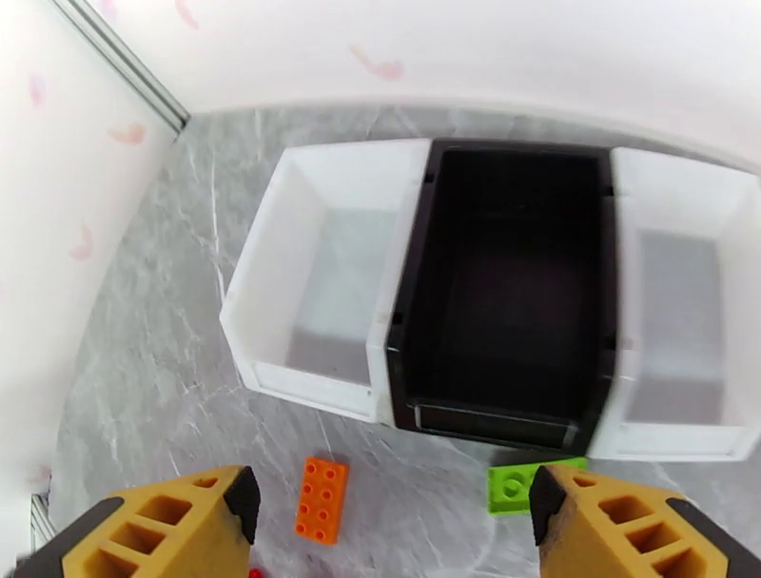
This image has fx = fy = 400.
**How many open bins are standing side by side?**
Three bins

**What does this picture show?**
A gripper's view looking down at open bins and a few toy building bricks on a grey marbled surface.

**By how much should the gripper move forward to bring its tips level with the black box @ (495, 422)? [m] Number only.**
0.094

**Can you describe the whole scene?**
A black bin stands between two white ones on a grey marble-patterned surface, and all of them look empty. An orange toy brick and a green one lie in front of them, near the yellow and black gripper fingers at the bottom of the view. Pale walls with faint pinkish marks rise behind and to the left.

